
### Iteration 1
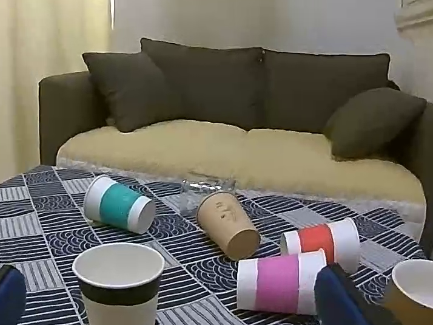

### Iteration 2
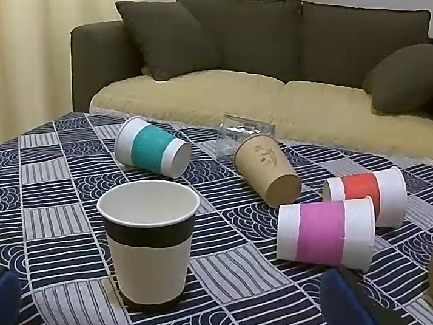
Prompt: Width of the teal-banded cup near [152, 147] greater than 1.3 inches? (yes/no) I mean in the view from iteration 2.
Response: yes

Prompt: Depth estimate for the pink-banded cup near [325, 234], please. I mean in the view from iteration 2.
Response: Looks like 12.3 inches.

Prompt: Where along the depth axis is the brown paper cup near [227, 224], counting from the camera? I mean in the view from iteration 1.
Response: It's about 18.9 inches away.

